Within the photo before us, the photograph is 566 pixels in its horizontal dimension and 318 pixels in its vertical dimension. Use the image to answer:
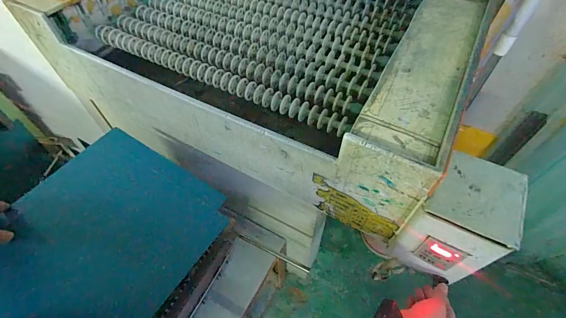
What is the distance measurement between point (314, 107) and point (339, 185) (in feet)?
0.513

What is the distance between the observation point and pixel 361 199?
546 millimetres

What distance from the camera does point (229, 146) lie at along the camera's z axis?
652mm

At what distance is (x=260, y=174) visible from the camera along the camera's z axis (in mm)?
682

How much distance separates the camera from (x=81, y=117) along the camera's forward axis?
5.447 ft

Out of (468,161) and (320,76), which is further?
(320,76)

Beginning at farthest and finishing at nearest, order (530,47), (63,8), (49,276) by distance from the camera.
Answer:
(530,47) → (63,8) → (49,276)

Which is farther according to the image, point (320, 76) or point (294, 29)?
point (294, 29)

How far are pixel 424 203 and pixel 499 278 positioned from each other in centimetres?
143.5

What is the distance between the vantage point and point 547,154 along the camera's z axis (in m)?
0.956

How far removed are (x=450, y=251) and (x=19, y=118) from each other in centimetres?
197.7

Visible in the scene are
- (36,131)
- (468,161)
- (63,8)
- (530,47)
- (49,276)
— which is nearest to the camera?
(468,161)

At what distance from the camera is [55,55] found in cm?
77.1

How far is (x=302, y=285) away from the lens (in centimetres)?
142.4

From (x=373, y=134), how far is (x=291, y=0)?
541 mm

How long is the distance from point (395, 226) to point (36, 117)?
185.3cm

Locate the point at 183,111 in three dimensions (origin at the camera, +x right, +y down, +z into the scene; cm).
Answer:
(-20.8, -9.9, 64.0)

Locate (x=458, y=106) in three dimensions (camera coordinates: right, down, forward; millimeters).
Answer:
(279, -83, 485)

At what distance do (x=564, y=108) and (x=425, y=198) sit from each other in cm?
70.8

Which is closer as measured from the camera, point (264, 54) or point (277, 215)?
point (264, 54)

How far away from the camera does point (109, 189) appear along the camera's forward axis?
66.7cm

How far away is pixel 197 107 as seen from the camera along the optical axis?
23.53 inches

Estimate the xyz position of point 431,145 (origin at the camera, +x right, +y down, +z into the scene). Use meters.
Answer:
(0.220, -0.019, 0.450)
